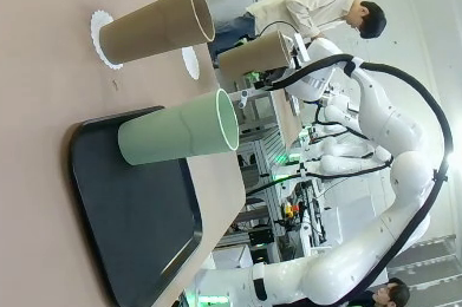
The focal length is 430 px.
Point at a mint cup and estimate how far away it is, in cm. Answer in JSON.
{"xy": [201, 126], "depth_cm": 54.8}
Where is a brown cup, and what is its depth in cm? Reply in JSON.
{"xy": [175, 21], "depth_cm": 55.9}
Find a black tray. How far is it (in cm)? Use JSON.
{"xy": [141, 209], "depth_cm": 62.8}
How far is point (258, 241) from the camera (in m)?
2.838
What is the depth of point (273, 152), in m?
2.785
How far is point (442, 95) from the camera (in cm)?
450.6
